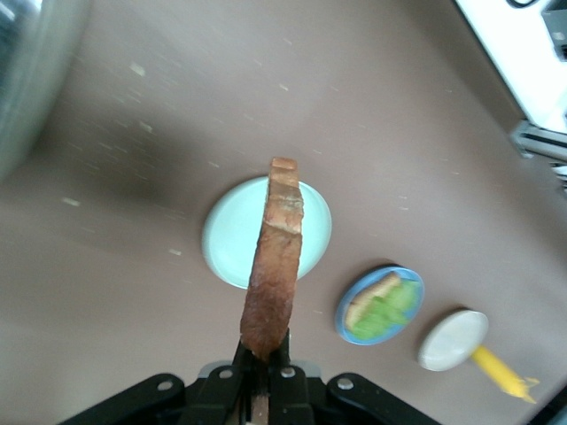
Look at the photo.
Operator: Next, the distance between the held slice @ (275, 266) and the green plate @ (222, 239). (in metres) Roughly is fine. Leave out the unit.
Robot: 0.40
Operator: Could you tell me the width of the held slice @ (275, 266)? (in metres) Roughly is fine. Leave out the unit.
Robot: 0.02
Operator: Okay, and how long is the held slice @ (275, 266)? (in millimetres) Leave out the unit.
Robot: 94
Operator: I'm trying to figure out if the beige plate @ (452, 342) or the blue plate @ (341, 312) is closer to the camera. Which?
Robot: blue plate
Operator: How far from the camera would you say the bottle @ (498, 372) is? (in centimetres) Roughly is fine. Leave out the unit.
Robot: 88
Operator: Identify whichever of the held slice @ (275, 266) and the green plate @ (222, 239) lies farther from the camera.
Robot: green plate
